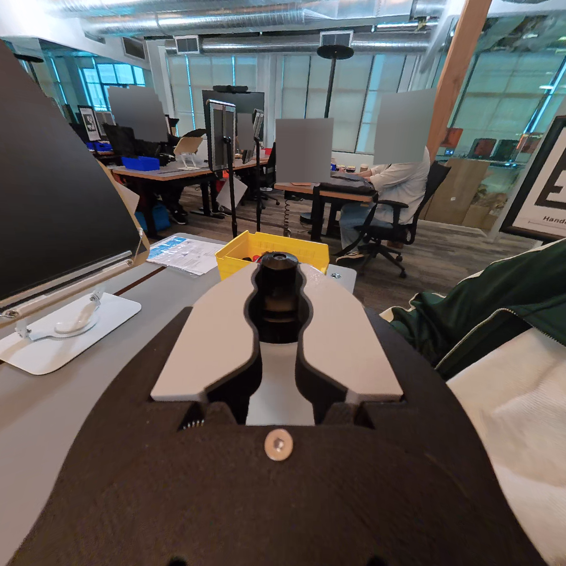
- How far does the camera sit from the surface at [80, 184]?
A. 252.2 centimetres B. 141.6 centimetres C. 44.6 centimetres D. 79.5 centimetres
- C
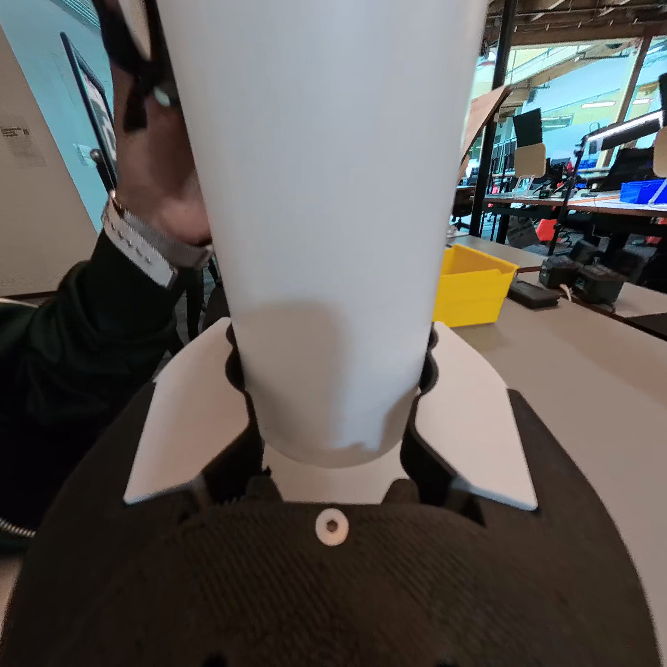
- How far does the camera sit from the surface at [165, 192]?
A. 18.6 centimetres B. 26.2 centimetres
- A
